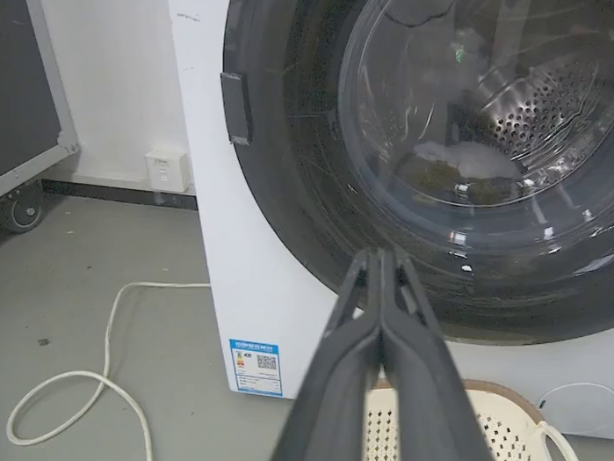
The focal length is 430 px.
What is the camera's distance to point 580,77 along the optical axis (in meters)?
0.360

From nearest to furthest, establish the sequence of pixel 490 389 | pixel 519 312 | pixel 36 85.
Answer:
1. pixel 519 312
2. pixel 490 389
3. pixel 36 85

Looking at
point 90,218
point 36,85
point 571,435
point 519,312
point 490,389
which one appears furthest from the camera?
point 90,218

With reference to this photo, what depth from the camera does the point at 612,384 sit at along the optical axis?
489 millimetres

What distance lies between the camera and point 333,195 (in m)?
0.431

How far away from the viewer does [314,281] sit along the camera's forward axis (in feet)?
1.701

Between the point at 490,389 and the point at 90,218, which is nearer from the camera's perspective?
the point at 490,389

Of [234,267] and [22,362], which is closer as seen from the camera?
[234,267]

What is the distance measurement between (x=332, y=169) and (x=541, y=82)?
216mm

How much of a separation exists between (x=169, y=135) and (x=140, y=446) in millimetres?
727

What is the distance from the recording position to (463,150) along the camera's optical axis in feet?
1.400

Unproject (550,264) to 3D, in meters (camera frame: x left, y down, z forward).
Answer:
(-0.243, 0.035, 0.398)

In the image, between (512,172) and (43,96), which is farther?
(43,96)

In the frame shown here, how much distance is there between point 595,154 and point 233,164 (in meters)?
0.368

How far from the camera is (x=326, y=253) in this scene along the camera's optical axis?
17.80 inches

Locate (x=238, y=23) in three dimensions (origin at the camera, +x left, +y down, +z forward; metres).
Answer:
(0.055, -0.168, 0.364)

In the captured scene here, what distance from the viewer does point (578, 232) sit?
39.4 centimetres

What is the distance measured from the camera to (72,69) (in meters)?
1.089

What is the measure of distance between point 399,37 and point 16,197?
1040mm

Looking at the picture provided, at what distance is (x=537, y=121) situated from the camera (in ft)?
1.285

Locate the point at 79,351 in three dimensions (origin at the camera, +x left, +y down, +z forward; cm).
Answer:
(38.5, 20.8, 80.4)

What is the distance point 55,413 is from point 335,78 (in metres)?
0.642

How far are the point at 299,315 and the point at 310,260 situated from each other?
11.9 cm
